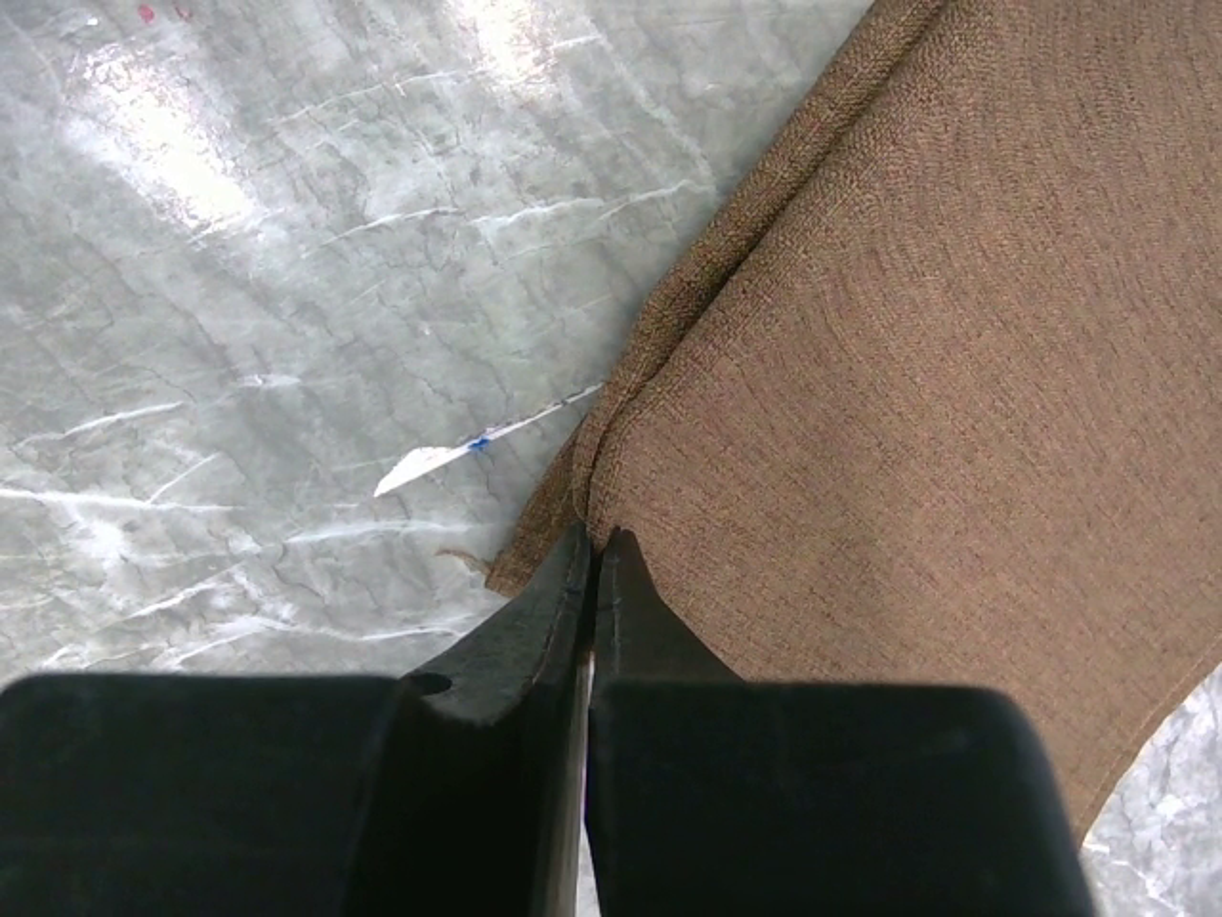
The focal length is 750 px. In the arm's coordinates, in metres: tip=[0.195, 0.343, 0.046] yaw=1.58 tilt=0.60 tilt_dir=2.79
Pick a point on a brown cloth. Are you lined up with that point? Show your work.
Brown cloth: pixel (902, 434)
Going straight down, the gripper lands at: (578, 501)
Error right in the picture ≈ 0.082 m
Error up in the picture ≈ 0.010 m
Picture right, in the arm's axes = (cos(yaw), sin(yaw)) = (cos(1.58), sin(1.58)) = (-0.009, 1.000)
Picture up, in the arm's axes = (-sin(yaw), cos(yaw)) = (-1.000, -0.009)
Move = error right × picture right + error up × picture up = 0.082 × (-0.009, 1.000) + 0.010 × (-1.000, -0.009) = (-0.011, 0.082) m
Target = tip + move = (0.195, 0.343) + (-0.011, 0.082) = (0.184, 0.425) m
Length of the move = √((-0.011)² + 0.082²) = 0.083 m
Lined up (within 0.02 m)? 0.083 ≥ 0.02, so no
